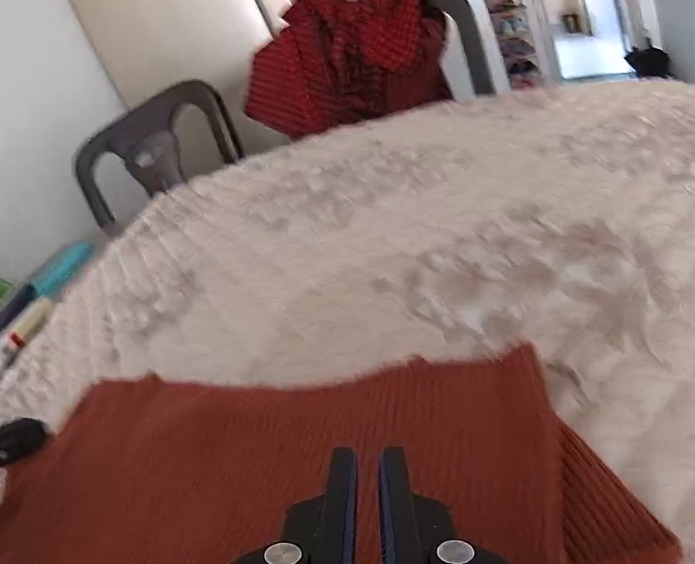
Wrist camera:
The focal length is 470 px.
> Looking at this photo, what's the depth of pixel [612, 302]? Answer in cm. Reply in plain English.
The camera is separated from pixel [612, 302] by 19.0 cm.
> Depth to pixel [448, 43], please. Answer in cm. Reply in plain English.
Pixel [448, 43] lies at roughly 73.3 cm from the camera.
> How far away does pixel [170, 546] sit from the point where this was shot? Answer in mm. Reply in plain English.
The distance between the lens and pixel [170, 546] is 152 mm.
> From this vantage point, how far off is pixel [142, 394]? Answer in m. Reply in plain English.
Pixel [142, 394] has a depth from the camera of 0.250 m.
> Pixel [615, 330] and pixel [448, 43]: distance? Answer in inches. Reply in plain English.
Measured in 3D, the distance from pixel [615, 330] to pixel [448, 43] is 28.1 in.
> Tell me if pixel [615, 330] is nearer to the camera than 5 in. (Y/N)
N.
